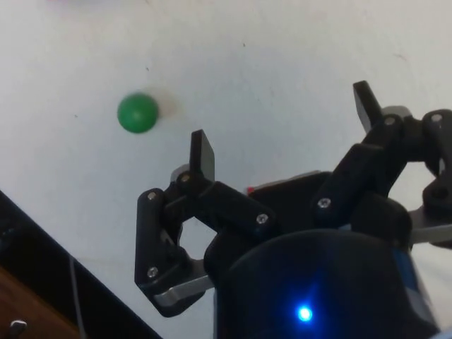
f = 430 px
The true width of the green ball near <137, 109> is 4.2 cm.
